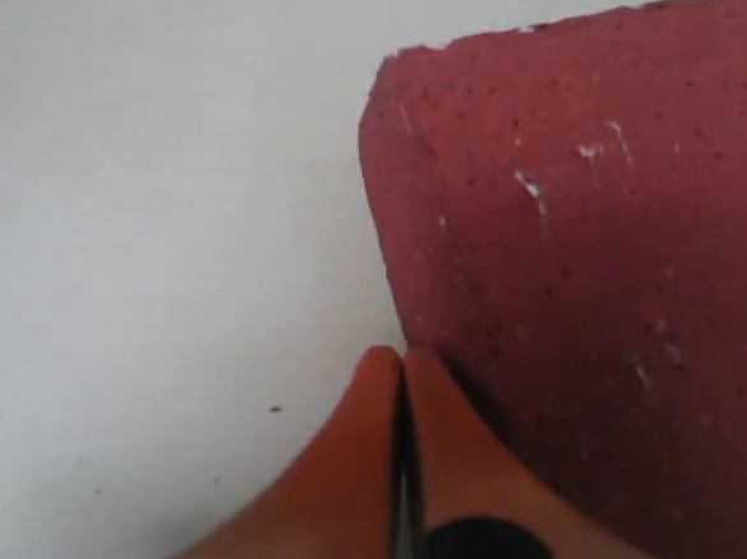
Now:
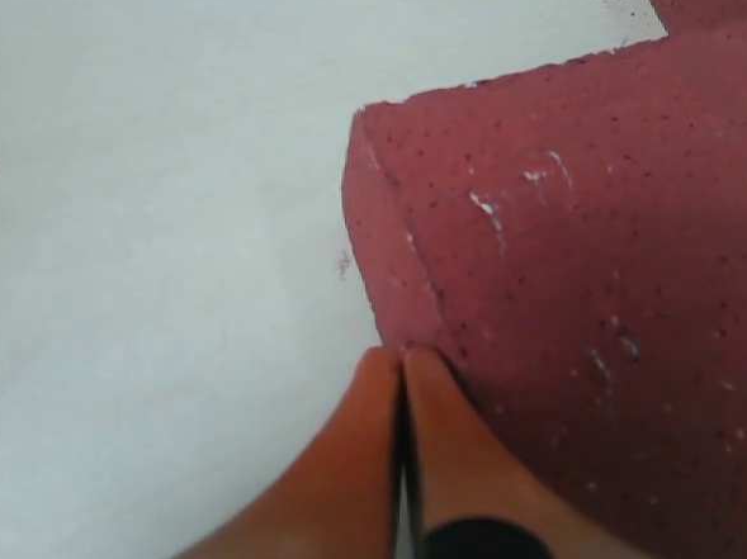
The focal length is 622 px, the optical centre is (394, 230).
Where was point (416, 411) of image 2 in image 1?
on the gripper
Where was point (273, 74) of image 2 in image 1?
out of view
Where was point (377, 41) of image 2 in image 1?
out of view
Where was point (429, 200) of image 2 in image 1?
moved
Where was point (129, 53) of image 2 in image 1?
out of view
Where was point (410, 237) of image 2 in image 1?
moved
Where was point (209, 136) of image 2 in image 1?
out of view
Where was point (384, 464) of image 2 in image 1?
on the gripper
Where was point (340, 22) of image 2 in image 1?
out of view
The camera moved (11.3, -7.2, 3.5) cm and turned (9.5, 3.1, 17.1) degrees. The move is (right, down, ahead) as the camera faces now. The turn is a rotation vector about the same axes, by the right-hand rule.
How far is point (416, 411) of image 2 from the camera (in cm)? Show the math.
Same point in image 1: it moves with the camera, so can't triangulate
Depth by eye ≈ 9.1 cm
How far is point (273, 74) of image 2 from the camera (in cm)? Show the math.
Same point in image 1: out of view, so can't triangulate
Depth by eye ≈ 18.9 cm
